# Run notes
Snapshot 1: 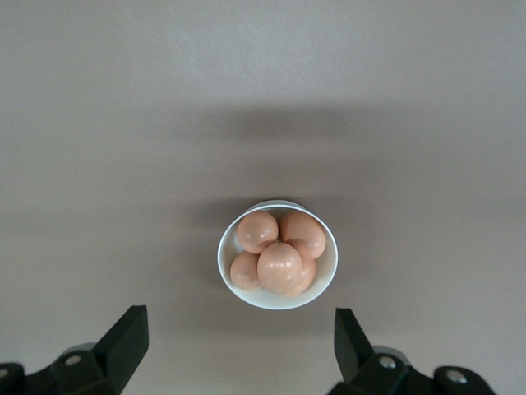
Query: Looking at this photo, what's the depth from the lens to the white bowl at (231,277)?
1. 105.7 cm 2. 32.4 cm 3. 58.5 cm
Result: 2. 32.4 cm
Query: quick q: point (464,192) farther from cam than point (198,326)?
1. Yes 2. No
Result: 2. No
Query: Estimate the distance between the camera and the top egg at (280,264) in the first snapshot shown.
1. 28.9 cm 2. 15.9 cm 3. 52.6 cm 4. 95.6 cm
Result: 1. 28.9 cm
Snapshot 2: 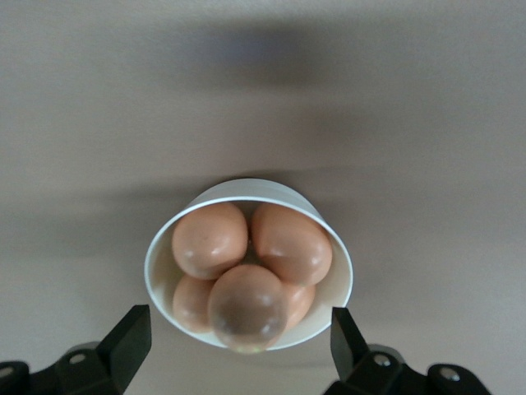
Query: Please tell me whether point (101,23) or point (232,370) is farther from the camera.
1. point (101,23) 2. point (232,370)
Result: 2. point (232,370)
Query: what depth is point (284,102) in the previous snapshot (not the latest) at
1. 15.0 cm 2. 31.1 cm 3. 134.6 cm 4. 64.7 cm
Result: 2. 31.1 cm
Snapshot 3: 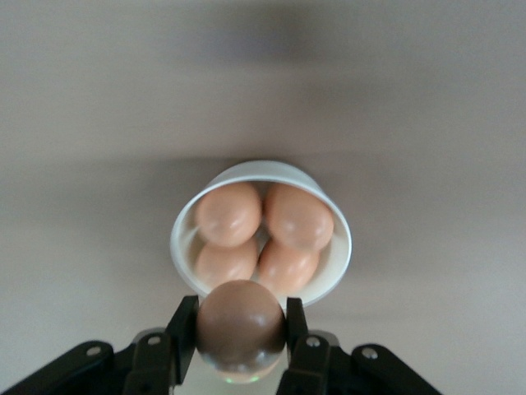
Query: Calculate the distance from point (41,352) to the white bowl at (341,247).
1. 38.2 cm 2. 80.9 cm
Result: 1. 38.2 cm
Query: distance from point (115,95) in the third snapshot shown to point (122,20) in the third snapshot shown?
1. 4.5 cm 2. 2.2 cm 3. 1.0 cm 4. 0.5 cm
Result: 1. 4.5 cm
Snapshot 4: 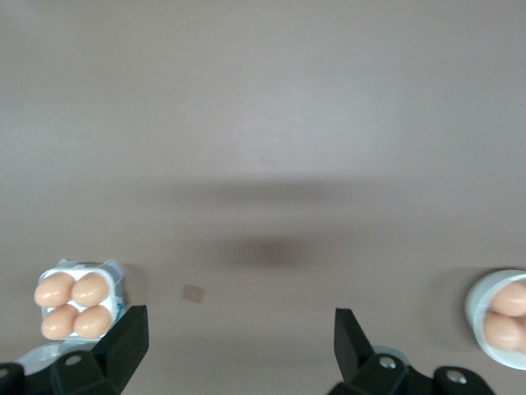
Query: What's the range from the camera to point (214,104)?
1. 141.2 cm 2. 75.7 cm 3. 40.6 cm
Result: 3. 40.6 cm
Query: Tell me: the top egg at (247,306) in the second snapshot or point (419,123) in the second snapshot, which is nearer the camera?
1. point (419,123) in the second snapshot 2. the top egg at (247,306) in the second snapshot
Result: 2. the top egg at (247,306) in the second snapshot
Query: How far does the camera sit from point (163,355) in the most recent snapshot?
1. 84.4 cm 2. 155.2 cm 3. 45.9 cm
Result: 3. 45.9 cm
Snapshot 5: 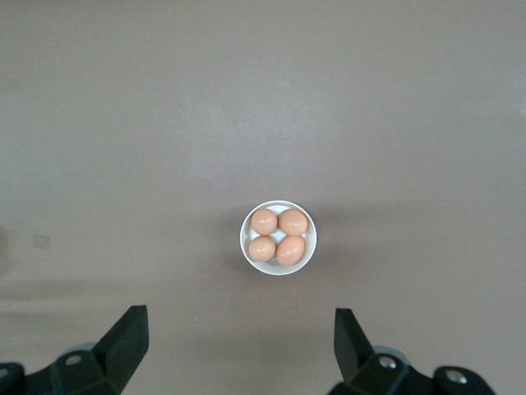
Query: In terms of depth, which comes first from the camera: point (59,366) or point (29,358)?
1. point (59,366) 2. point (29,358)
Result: 1. point (59,366)
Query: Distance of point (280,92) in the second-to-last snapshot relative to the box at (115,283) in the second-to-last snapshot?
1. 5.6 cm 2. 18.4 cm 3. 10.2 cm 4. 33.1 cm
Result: 4. 33.1 cm
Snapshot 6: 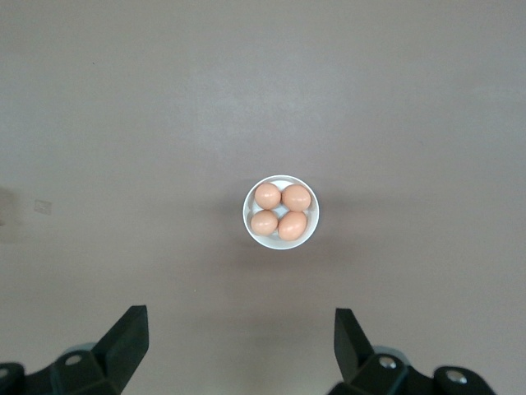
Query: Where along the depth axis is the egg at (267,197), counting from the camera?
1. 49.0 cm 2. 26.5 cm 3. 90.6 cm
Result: 1. 49.0 cm
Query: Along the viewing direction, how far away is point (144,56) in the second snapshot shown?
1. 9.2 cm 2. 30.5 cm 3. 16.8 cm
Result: 3. 16.8 cm
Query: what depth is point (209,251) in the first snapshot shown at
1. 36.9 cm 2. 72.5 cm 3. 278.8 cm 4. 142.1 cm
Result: 1. 36.9 cm
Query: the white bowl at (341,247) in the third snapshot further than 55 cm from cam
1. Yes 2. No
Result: 2. No
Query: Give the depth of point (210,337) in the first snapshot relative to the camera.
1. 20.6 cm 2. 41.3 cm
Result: 2. 41.3 cm
